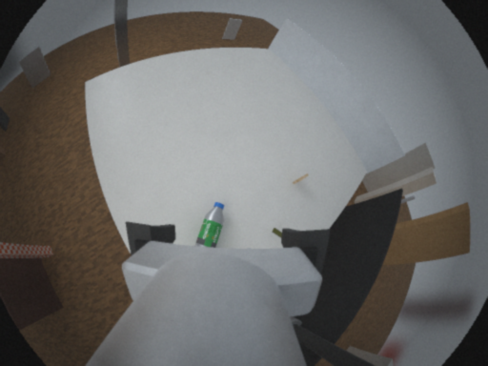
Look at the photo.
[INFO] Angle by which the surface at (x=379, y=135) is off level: 90°
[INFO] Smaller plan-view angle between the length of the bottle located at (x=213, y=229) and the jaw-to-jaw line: 74°
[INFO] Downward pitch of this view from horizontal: 62°
